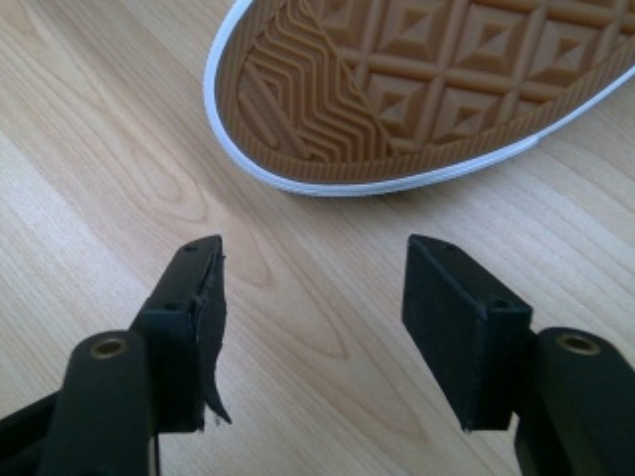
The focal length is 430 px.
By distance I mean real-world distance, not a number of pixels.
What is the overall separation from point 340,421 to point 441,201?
0.092 m

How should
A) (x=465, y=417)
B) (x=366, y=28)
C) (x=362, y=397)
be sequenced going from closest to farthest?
(x=465, y=417) < (x=366, y=28) < (x=362, y=397)

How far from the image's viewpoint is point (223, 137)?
145 millimetres

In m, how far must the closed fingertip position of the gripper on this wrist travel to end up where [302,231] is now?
0.059

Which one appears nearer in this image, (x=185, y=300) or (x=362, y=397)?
(x=185, y=300)

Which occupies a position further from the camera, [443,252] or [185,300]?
[443,252]

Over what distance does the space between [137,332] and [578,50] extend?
5.82 inches

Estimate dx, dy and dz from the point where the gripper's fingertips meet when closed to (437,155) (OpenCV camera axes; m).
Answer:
(0.040, -0.033, 0.031)

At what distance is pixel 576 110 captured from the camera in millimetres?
143

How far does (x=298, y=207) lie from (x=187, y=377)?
0.108m

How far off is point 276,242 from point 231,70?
66mm

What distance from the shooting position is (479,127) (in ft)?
0.464

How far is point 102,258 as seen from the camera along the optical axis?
0.544 ft

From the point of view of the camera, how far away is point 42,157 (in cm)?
17.2

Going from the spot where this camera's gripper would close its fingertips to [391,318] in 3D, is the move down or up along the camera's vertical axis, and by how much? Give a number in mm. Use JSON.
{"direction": "down", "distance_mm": 24}

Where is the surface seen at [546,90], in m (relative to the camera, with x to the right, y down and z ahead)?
(0.071, -0.046, 0.140)

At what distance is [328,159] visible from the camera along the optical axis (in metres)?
0.145

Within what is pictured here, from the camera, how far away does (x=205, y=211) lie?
17.1cm

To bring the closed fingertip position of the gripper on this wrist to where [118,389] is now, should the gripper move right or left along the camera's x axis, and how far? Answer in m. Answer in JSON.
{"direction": "left", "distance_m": 0.026}

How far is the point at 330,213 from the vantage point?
0.172 m

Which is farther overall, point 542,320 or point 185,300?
point 542,320

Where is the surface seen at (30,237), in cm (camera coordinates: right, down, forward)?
(-11.7, 0.0, 16.6)

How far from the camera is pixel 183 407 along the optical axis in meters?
0.072

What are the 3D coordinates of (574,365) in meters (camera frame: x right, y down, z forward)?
(0.037, 0.019, 0.066)

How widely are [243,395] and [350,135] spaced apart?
101 millimetres

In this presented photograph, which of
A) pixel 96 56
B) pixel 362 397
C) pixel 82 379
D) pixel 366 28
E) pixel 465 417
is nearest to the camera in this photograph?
pixel 82 379
